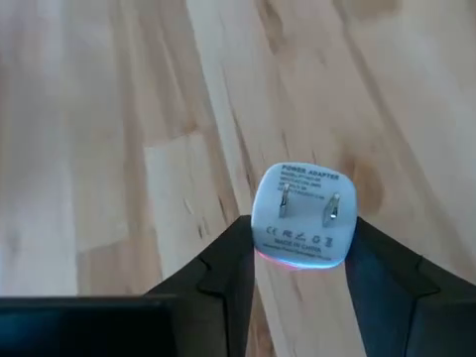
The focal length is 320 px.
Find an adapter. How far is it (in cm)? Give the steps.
Location: (304, 215)
Opposite edges: (291, 267), (317, 165)
Apparent span = sqrt((317 - 291)^2 + (267 - 165)^2) = 105 px
Physical span ≈ 3.1 cm
Distance = focal length * physical span / apparent span = 320 * 3.1 / 105 = 9.4 cm
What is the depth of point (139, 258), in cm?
16.3
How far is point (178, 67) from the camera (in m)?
0.202
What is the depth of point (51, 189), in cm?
18.0
